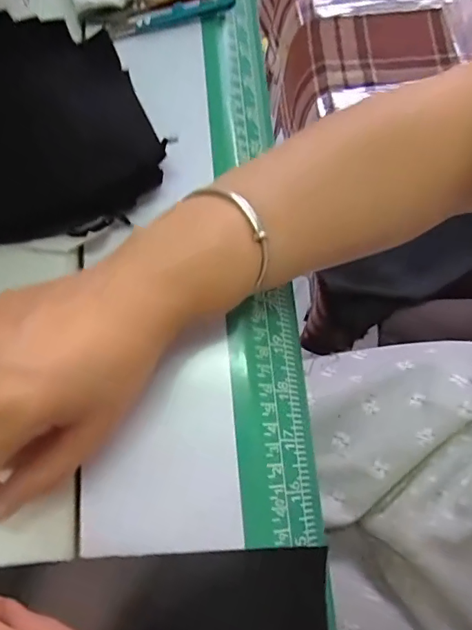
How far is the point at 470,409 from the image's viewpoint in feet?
1.141

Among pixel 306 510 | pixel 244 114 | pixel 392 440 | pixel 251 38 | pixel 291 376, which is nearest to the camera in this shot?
pixel 306 510

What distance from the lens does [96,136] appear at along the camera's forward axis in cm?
25.3

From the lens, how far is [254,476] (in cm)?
21.7

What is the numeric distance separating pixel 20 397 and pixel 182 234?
98 millimetres

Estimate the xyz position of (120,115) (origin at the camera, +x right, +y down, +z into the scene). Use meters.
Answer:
(-0.064, -0.110, 0.257)

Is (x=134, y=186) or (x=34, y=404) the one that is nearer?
(x=34, y=404)

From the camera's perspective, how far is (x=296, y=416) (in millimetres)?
241

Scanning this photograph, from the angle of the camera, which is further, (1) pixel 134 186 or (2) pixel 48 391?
(1) pixel 134 186

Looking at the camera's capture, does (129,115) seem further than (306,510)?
Yes

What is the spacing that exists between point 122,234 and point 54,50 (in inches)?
3.88

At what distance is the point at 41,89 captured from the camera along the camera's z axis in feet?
0.790

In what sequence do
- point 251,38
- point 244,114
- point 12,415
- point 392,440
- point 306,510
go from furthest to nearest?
point 392,440
point 251,38
point 244,114
point 306,510
point 12,415

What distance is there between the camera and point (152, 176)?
26.1 cm

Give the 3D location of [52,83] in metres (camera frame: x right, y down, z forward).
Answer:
(-0.096, -0.121, 0.243)

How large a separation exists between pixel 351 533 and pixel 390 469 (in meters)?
0.063

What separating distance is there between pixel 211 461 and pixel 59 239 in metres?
0.146

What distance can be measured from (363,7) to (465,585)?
819mm

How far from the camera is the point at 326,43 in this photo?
733mm

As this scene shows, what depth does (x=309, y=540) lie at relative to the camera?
8.64 inches

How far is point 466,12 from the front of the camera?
763mm

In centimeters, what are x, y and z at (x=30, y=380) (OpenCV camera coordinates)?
(-7.6, 2.4, 16.4)

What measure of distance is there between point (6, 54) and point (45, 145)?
0.146 feet
